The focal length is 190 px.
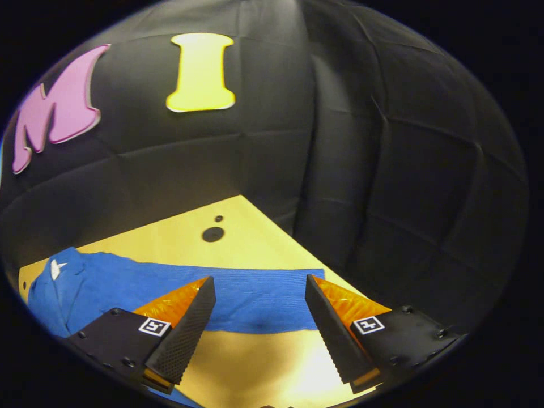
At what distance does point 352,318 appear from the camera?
0.077 meters

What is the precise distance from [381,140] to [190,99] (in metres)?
0.554

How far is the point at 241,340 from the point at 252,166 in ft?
1.710

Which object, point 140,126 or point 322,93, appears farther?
point 322,93

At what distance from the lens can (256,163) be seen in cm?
57.1

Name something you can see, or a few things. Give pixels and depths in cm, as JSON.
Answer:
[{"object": "yellow table", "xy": [240, 238], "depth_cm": 36.5}]

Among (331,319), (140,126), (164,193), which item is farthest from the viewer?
(164,193)

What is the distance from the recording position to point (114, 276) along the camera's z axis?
0.753ft

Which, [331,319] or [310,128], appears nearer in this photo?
[331,319]

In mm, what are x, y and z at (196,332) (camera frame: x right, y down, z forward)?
(-45, 92, 80)

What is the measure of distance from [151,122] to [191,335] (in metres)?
0.464

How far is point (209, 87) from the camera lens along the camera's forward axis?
0.356 m

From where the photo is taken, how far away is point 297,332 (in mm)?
173

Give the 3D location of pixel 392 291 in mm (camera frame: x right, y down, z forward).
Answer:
(489, 383, 522)

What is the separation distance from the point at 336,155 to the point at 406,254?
46.3 cm

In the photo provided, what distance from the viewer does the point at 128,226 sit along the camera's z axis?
16.32 inches

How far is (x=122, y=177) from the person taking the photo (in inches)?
13.53

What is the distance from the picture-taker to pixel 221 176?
52.4 centimetres
